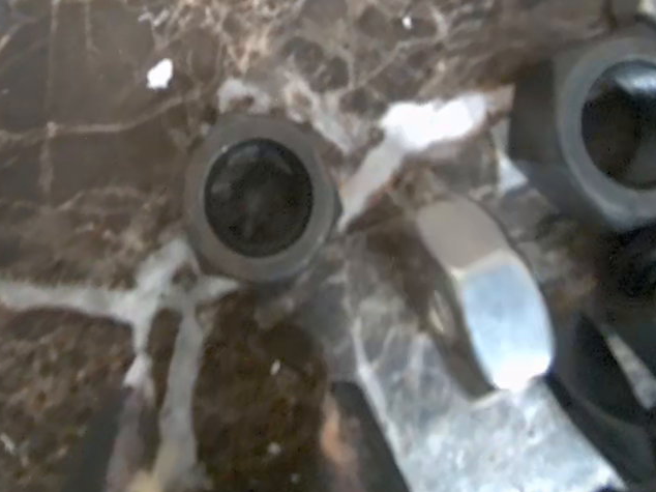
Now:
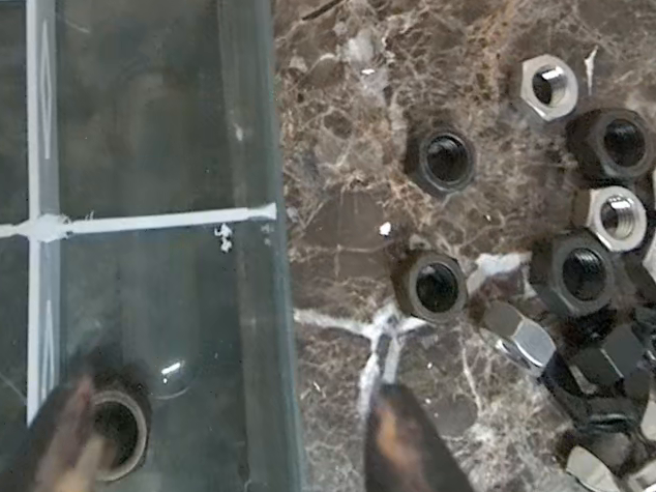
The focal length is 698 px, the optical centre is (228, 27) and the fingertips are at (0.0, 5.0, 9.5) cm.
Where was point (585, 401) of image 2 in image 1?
[650, 433]
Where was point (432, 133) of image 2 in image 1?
out of view
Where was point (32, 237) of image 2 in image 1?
out of view
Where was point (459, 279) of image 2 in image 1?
[327, 172]
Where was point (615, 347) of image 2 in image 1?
out of view
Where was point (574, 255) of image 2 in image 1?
[614, 81]
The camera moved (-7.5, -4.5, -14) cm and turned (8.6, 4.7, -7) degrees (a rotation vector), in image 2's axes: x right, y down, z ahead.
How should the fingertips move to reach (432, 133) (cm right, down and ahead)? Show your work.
Same point in image 1: out of view, so can't triangulate
Depth by eye ≈ 24.0 cm
Right of the camera ≈ 7.0 cm
Down from the camera ≈ 3.4 cm
Offset = (right, down, depth) - fingertips = (7.0, 3.4, 24.0) - (0.0, 5.0, 9.5) = (7.0, -1.6, 14.5) cm
Between the fingers? no
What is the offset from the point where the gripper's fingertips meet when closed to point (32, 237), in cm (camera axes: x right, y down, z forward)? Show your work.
Same point in image 1: out of view, so can't triangulate
Depth by eye ≈ 16.7 cm
Right of the camera ≈ -4.7 cm
Down from the camera ≈ 4.7 cm
Offset = (right, down, depth) - fingertips = (-4.7, 4.7, 16.7) - (0.0, 5.0, 9.5) = (-4.7, -0.3, 7.2) cm
Between the fingers? no
